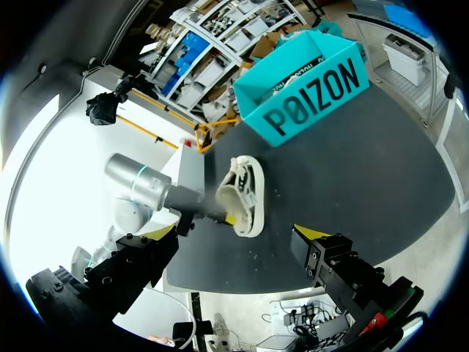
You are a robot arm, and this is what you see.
Query: How wide is the sneaker at (239,192) from the gripper's point of view?
1. 134 mm 2. 265 mm
Result: 1.
Query: The sneaker at (239,192) is how far from the teal shoebox at (277,106)?
1. 145 mm 2. 240 mm 3. 395 mm
Result: 2.
